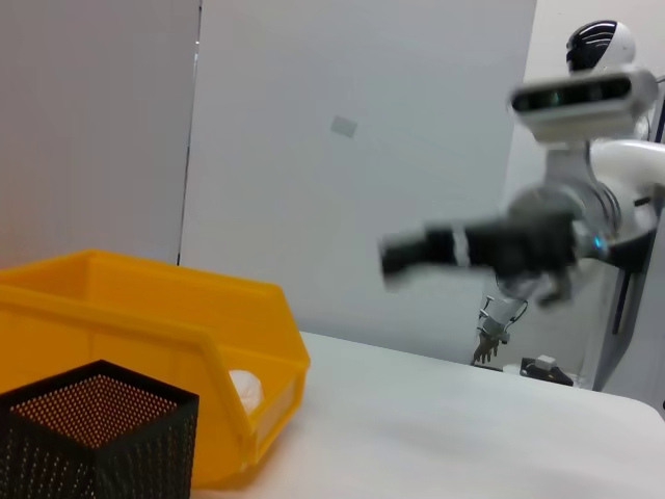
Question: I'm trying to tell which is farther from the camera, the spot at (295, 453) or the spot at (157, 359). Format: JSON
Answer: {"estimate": "spot at (295, 453)"}

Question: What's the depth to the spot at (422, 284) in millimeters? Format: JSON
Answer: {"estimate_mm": 810}

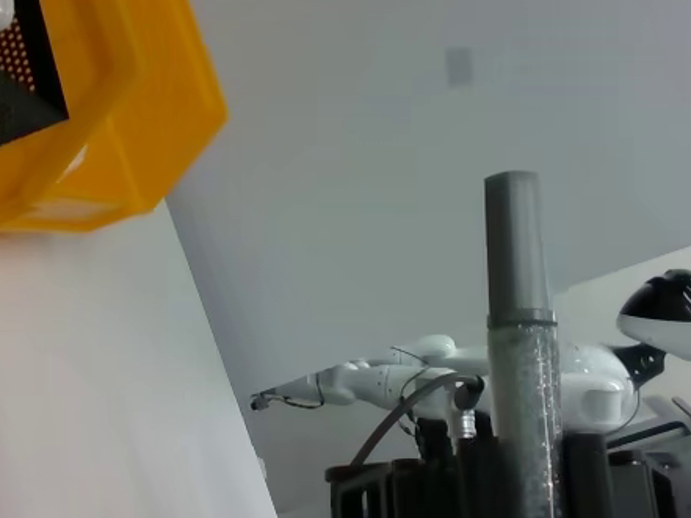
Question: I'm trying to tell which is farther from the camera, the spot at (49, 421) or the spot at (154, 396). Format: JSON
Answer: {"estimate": "spot at (154, 396)"}

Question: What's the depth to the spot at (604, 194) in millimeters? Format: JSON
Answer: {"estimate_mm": 780}

